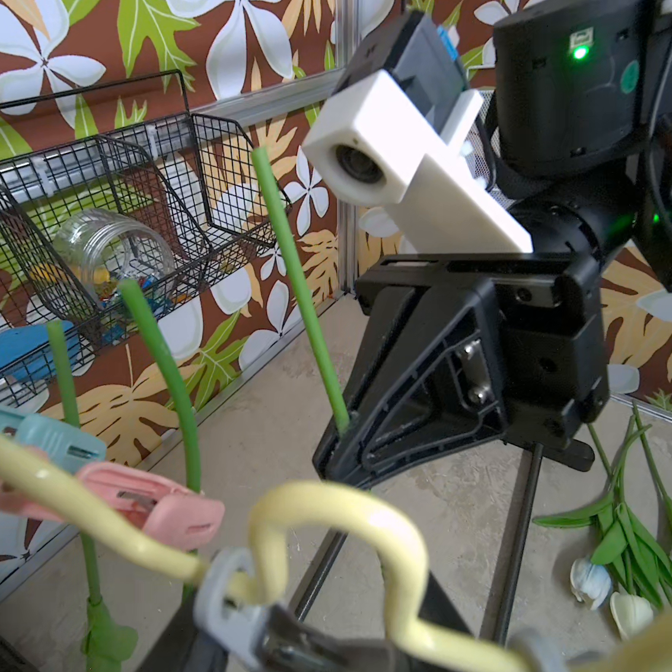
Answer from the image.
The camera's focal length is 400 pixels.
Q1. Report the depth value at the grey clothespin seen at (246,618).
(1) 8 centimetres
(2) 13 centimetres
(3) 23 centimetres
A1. (1) 8 centimetres

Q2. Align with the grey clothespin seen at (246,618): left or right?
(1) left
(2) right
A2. (1) left

